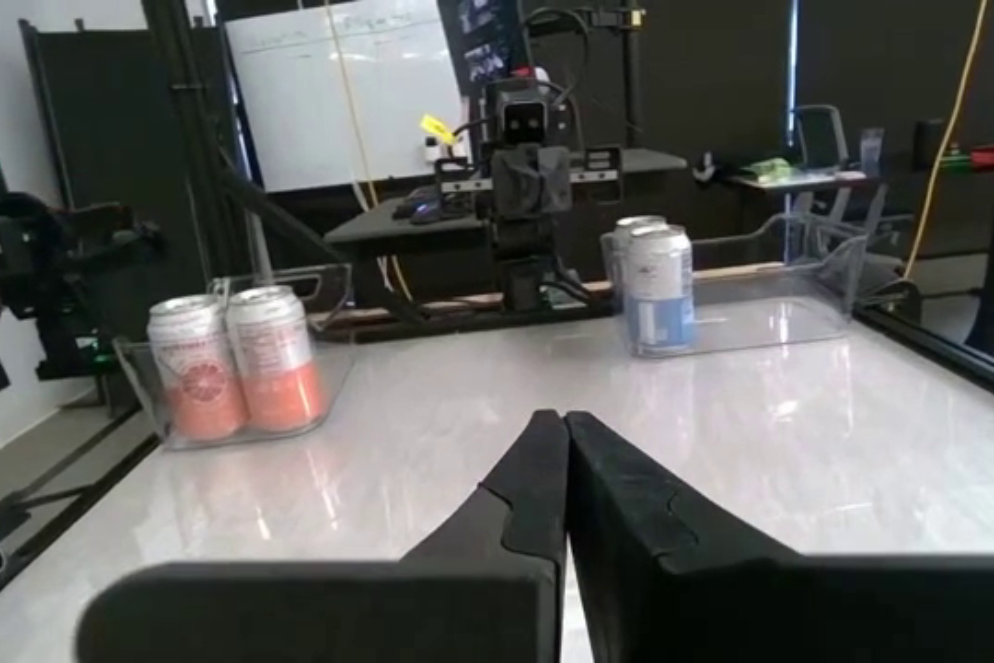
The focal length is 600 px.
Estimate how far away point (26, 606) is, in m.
0.357
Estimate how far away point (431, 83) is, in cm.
313.9
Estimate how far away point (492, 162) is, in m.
0.566
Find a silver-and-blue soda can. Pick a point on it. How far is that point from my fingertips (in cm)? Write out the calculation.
Where the fingertips would meet: pixel (570, 439), depth ≈ 10.9 cm
Silver-and-blue soda can: pixel (659, 279), depth ≈ 59.8 cm
Forward = object depth - fingertip depth = 59.8 - 10.9 = 48.9 cm
Right of the fingertips ≈ 13.7 cm
Down from the fingertips ≈ -7.6 cm
Total distance = sqrt(forward^2 + right^2 + down^2) = sqrt(48.9^2 + 13.7^2 + (-7.6)^2) = 51.3 cm
